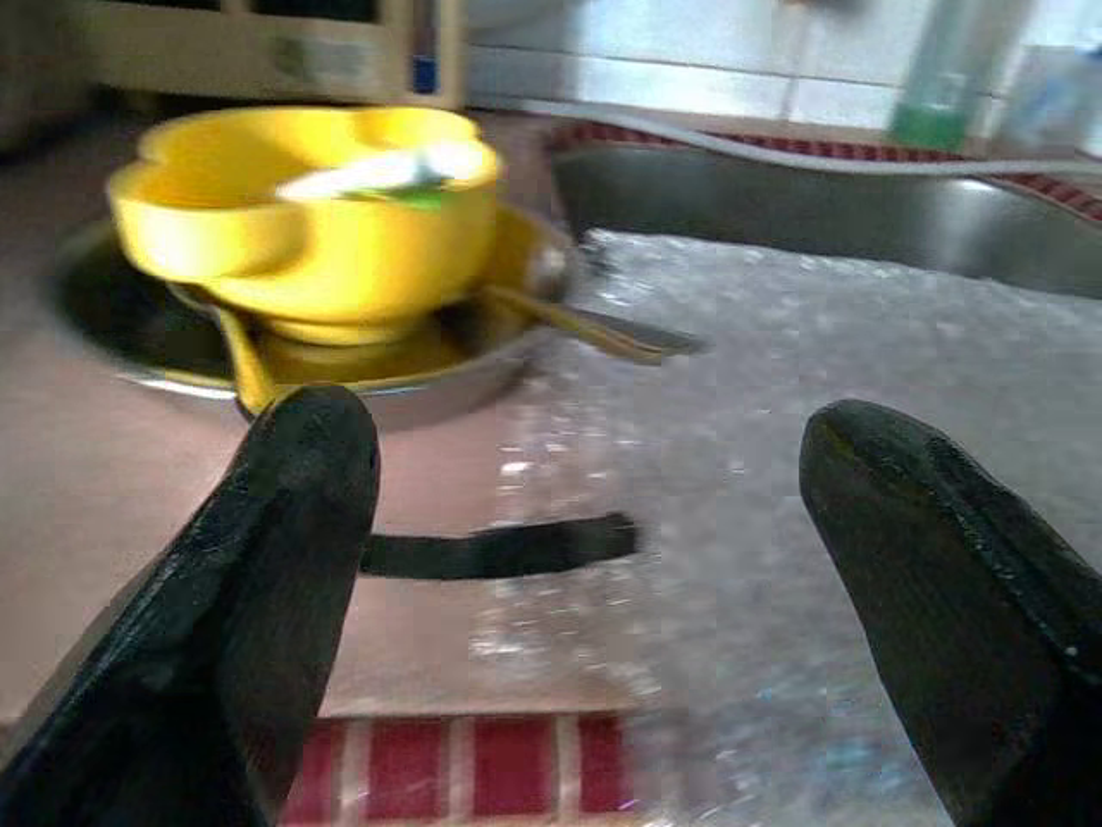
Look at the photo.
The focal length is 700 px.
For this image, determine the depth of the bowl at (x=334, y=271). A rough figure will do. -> That's 19 cm.
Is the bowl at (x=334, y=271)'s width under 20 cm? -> yes
